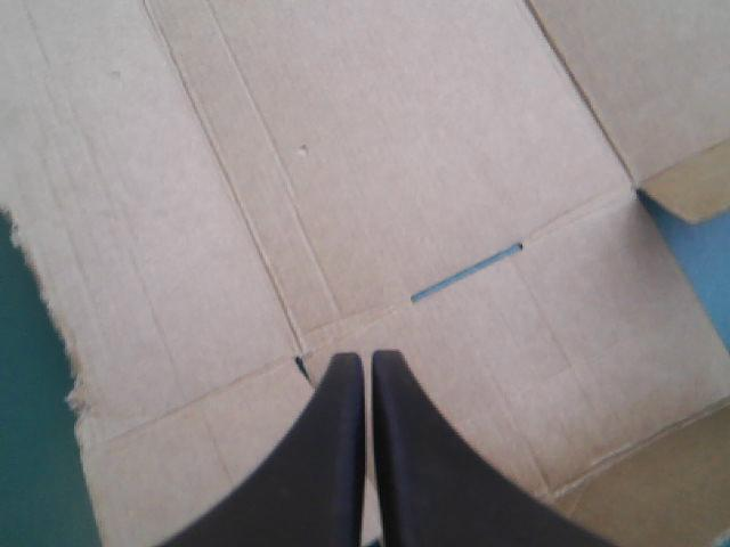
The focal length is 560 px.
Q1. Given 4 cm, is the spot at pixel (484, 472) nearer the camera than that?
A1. no

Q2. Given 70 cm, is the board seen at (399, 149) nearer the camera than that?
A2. yes

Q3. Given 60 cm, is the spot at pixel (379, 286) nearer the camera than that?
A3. yes

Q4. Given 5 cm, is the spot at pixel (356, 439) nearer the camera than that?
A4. no

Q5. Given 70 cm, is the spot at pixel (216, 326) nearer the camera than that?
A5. yes

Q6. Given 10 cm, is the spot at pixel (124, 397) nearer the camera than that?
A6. no

